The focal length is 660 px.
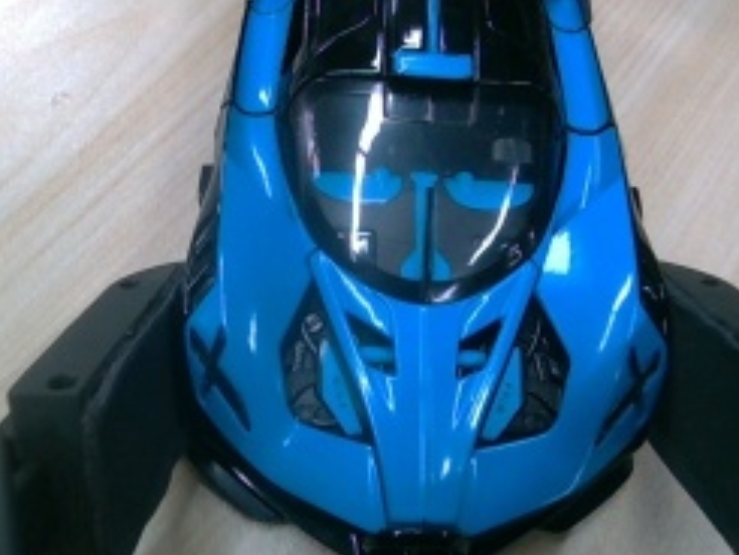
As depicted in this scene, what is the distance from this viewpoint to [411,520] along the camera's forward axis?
0.242 ft

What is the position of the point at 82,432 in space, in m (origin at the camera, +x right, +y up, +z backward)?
(-0.027, -0.015, -0.062)

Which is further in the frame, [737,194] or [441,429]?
[737,194]

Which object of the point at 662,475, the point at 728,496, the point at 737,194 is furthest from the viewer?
the point at 737,194

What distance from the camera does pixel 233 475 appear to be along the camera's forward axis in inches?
3.15

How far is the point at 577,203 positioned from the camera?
3.33 inches

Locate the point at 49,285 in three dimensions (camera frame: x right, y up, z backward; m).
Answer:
(-0.055, -0.001, -0.111)

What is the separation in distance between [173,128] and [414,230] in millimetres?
70

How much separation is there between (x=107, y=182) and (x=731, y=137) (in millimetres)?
128

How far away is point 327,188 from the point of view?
0.265 feet

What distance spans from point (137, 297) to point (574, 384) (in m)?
0.054

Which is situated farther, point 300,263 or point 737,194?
point 737,194

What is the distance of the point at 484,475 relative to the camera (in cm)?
7.5

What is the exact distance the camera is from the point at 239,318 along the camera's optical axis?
78 mm

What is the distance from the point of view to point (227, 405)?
77mm

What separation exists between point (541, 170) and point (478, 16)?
0.023 metres

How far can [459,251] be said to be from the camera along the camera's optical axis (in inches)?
3.14
